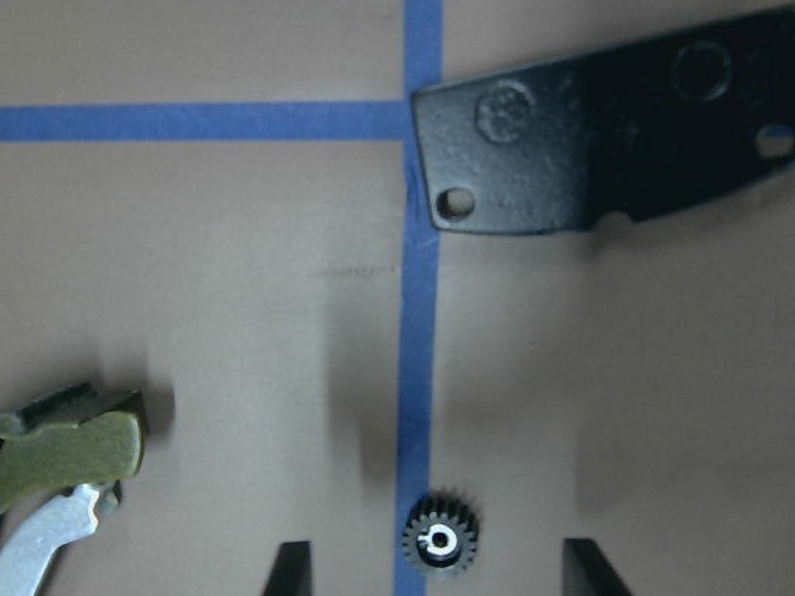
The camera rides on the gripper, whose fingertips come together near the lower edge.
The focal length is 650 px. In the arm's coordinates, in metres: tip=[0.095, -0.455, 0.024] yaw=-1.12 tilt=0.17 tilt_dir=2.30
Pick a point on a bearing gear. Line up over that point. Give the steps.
Bearing gear: at (442, 526)
Going straight down, the gripper lands at: (444, 524)
Gap right in the image: about 0.000 m
Gap up in the image: about -0.001 m
Image right, in the arm's axes = (cos(yaw), sin(yaw)) = (cos(-1.12), sin(-1.12)) = (0.436, -0.900)
Image up, in the arm's axes = (-sin(yaw), cos(yaw)) = (0.900, 0.436)
Move = gap right * image right + gap up * image up = 0.000 * (0.436, -0.900) + (-0.001) * (0.900, 0.436) = (-0.001, 0.000) m
Target = tip + move = (0.095, -0.455) + (-0.001, 0.000) = (0.094, -0.455) m
Distance to move = sqrt((-0.001)^2 + 0.000^2) = 0.001 m
Already lined up (within 0.02 m)? 0.001 < 0.02, so yes
